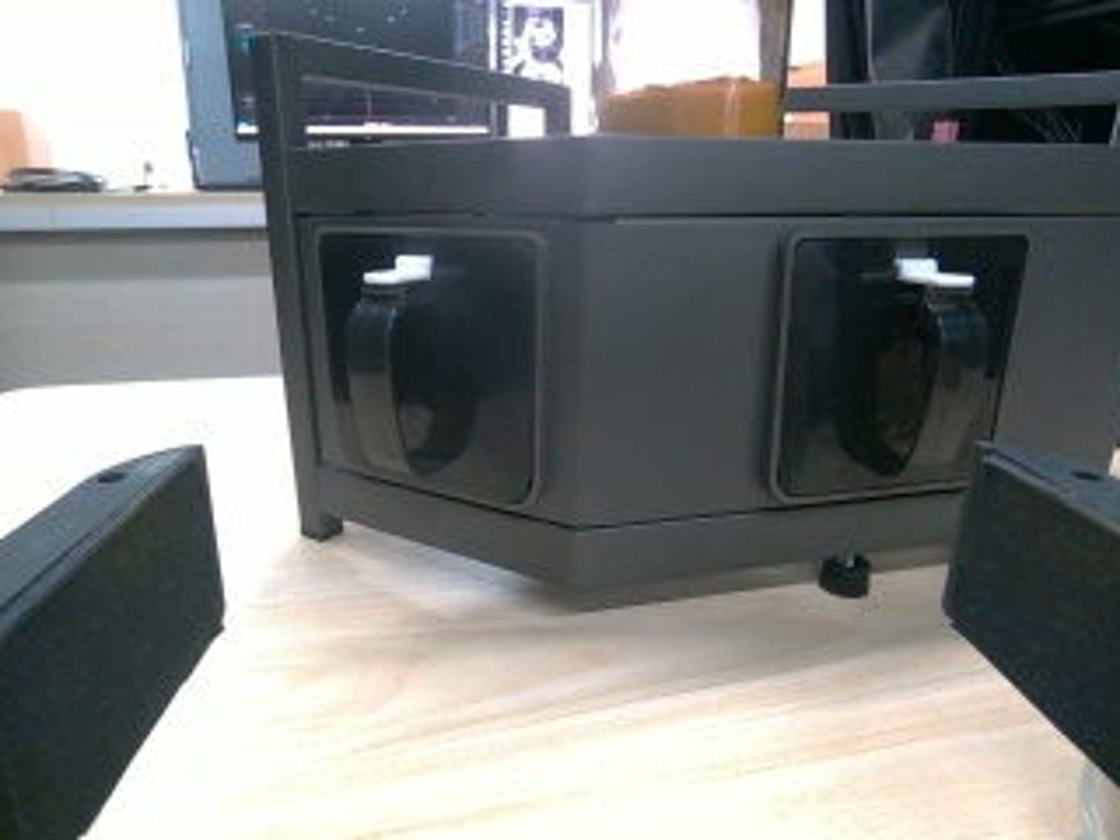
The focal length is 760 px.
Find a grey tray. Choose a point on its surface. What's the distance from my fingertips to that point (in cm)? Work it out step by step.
Where the fingertips would meet: pixel (576, 464), depth ≈ 11.2 cm
Grey tray: pixel (642, 351), depth ≈ 18.9 cm
Ahead = object depth - fingertip depth = 18.9 - 11.2 = 7.7 cm
Right of the fingertips ≈ 2.4 cm
Down from the fingertips ≈ -2.3 cm
Total distance = √(ahead² + right² + down²) = √(7.7² + 2.4² + (-2.3)²) = 8.4 cm
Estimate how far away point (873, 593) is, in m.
0.23
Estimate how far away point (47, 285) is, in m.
1.44
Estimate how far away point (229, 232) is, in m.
1.49
